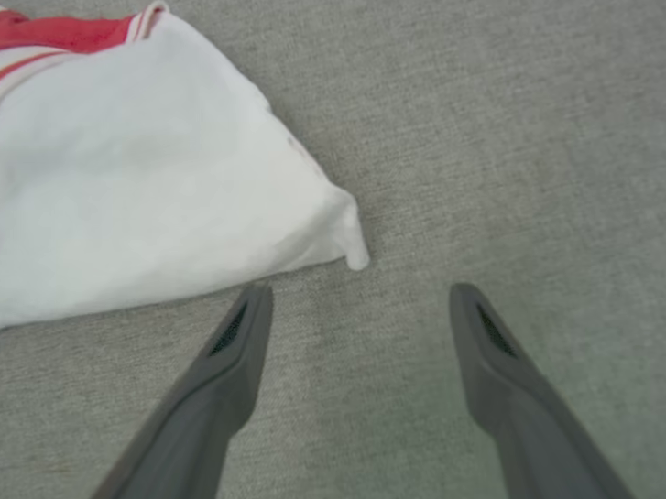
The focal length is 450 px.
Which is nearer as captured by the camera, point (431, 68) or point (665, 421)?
point (665, 421)

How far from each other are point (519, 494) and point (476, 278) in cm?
7.8

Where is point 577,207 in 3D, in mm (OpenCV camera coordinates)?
(76, -13, 136)

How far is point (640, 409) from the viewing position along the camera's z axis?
0.12 metres

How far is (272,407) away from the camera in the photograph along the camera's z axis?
0.463 feet

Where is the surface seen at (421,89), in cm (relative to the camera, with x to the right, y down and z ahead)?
(3.0, -5.4, 15.3)

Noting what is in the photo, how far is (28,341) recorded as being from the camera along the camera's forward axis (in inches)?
6.24

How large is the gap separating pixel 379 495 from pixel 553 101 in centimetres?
13.7

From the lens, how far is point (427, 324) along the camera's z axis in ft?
0.45

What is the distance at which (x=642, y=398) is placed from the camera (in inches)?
4.84

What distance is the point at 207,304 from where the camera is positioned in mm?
150

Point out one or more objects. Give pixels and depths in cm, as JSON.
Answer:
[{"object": "garment", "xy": [118, 175], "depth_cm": 13.7}]

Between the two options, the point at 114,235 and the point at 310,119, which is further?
the point at 310,119

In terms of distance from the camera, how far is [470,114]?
148mm

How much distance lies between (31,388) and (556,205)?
0.613 ft

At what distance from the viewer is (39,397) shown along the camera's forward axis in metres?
0.15

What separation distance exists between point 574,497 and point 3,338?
7.21 inches

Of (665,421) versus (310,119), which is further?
(310,119)
